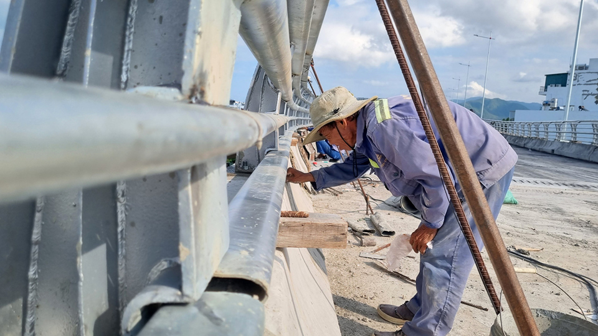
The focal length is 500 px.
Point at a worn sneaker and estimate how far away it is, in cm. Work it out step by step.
Position in the image: (395, 313)
Edges: (377, 310), (412, 316)
Apparent size = sqrt((412 - 377)^2 + (316 - 310)^2) = 36 px
Actual size ≈ 16.6 cm
Distance = focal length * actual size / apparent size = 500 * 16.6 / 36 = 230.6 cm
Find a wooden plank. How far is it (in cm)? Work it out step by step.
Position in the image: (313, 231)
Edges: (278, 233), (346, 231)
Apparent size = sqrt((346 - 278)^2 + (233 - 231)^2) = 68 px
Actual size ≈ 23.0 cm
Distance = focal length * actual size / apparent size = 500 * 23.0 / 68 = 169.1 cm
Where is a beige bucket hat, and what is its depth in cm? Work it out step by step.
Position in the image: (332, 109)
Edges: (303, 140), (377, 96)
Apparent size = sqrt((377 - 303)^2 + (140 - 96)^2) = 86 px
Actual size ≈ 35.8 cm
Distance = focal length * actual size / apparent size = 500 * 35.8 / 86 = 208.1 cm
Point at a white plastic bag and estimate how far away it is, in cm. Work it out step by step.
Position in the image: (400, 250)
Edges: (386, 262), (433, 241)
Apparent size = sqrt((433 - 386)^2 + (262 - 241)^2) = 51 px
Actual size ≈ 24.2 cm
Distance = focal length * actual size / apparent size = 500 * 24.2 / 51 = 237.3 cm
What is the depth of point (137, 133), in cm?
62.8
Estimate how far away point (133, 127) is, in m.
0.626
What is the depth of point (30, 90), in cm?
59.0
